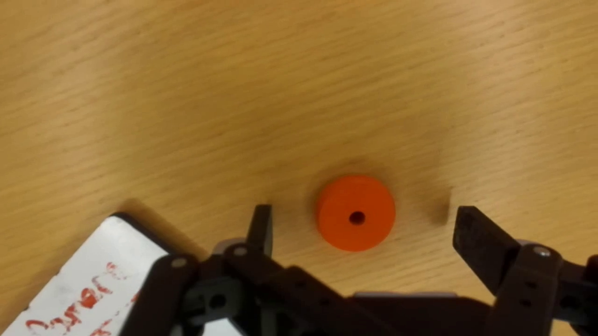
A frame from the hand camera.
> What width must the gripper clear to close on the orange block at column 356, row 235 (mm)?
It's about 37 mm across.
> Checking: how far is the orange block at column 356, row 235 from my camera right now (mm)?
Somewhere near 161 mm.
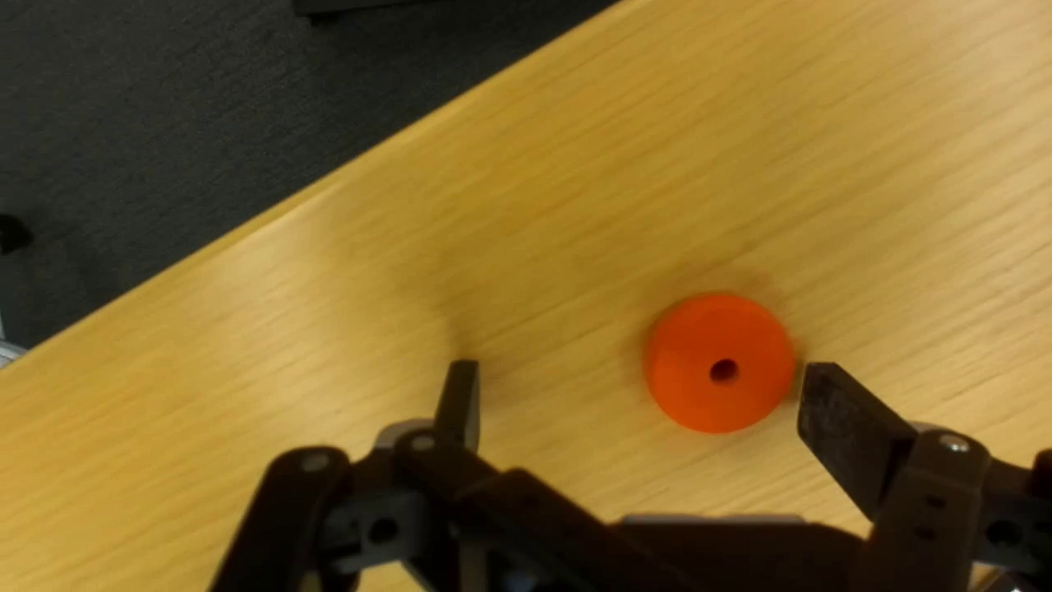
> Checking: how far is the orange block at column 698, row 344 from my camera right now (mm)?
Somewhere near 152 mm.
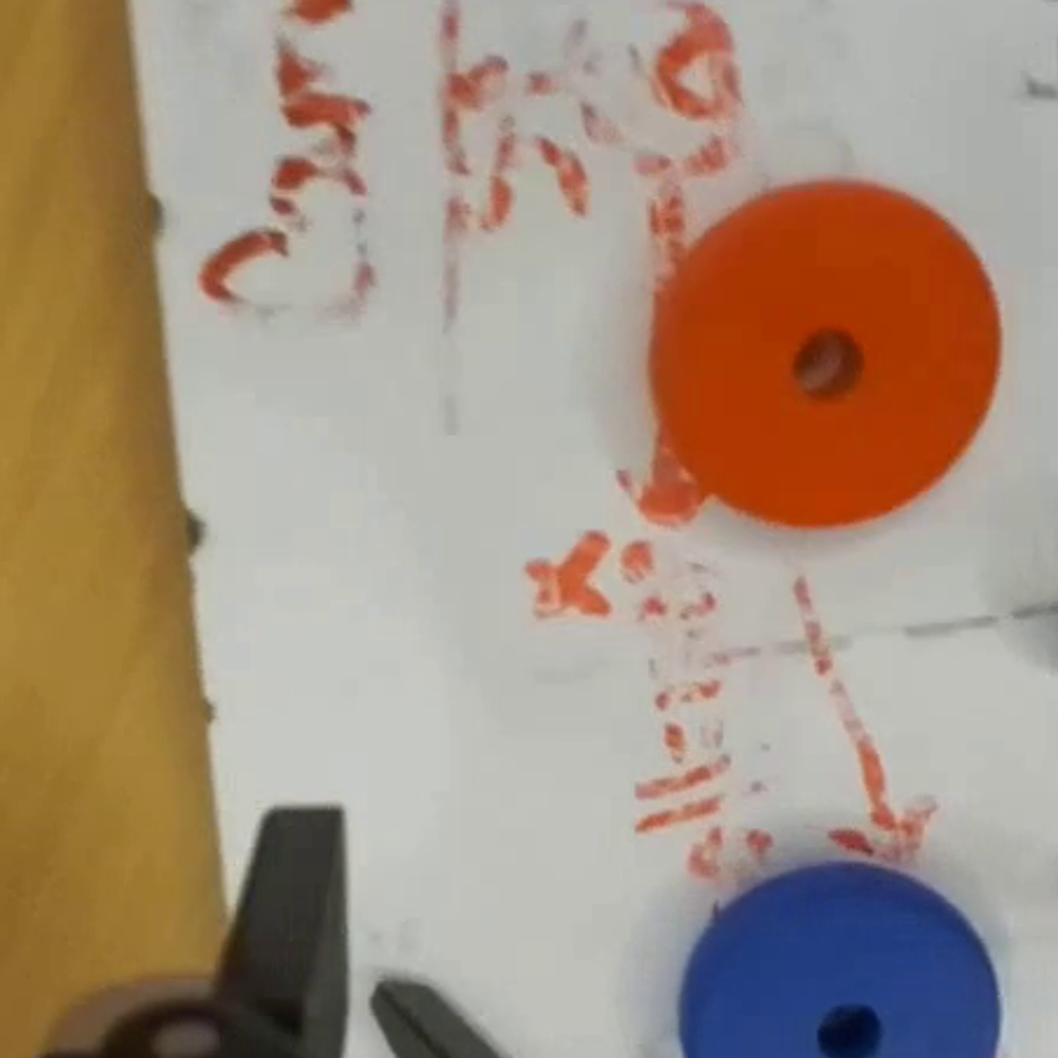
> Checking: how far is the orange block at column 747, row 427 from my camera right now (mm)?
Somewhere near 185 mm.
